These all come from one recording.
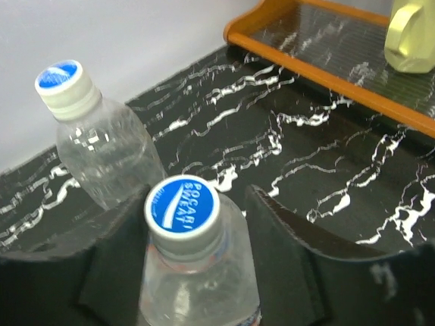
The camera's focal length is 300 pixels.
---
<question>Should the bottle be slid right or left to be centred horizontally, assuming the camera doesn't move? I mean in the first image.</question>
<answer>Right</answer>
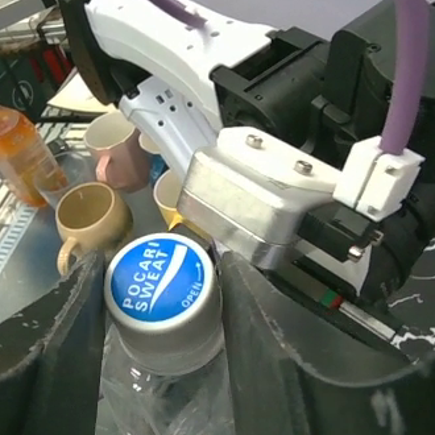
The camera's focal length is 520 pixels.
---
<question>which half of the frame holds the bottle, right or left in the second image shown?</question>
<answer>Left</answer>
